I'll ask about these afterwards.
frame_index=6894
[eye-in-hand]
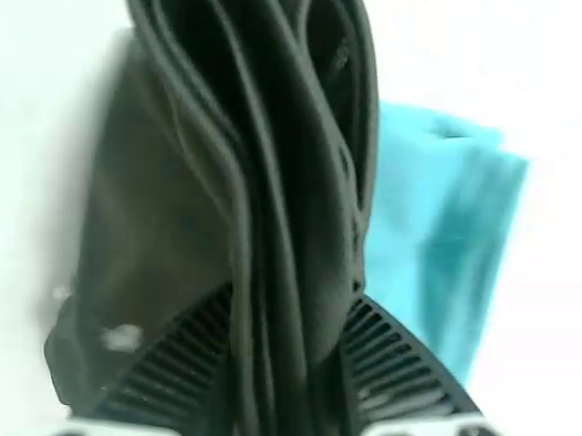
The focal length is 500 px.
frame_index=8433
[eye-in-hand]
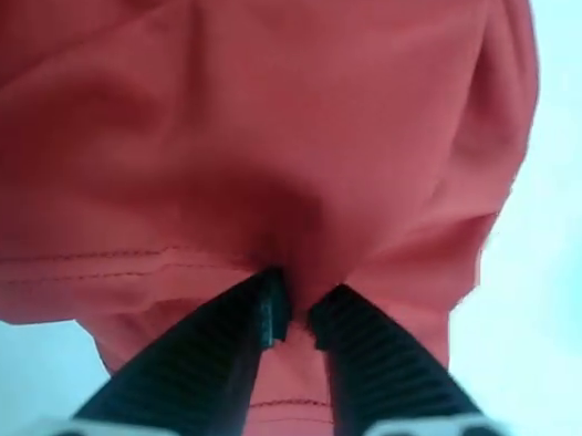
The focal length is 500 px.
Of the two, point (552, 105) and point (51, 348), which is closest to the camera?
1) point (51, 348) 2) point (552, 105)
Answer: 2
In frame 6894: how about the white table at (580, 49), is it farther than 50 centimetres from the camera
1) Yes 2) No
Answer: 2
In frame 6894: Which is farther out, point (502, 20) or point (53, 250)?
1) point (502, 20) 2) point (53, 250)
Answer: 1
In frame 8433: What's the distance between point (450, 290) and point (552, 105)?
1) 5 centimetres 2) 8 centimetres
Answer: 1
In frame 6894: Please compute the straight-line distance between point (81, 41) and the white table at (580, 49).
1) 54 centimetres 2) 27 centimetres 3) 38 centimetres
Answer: 2
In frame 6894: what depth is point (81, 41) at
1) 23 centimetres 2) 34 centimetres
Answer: 1
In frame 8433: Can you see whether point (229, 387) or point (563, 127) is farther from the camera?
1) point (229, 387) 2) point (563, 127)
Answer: 2
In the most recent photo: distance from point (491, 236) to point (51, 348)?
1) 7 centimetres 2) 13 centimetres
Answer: 2
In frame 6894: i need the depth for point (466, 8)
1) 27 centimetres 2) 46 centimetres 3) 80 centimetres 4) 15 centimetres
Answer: 1
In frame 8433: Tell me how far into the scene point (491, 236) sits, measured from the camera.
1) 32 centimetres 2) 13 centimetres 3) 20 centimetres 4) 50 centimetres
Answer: 2
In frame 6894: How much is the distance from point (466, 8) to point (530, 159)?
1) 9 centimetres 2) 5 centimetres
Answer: 1
